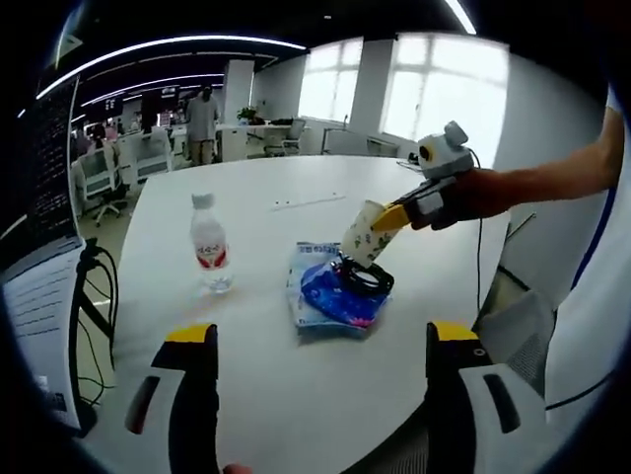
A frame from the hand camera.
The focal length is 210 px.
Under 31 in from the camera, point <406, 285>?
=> yes
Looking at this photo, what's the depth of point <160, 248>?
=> 14.9 in
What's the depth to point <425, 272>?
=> 17.5 in
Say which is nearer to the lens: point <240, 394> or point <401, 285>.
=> point <240, 394>
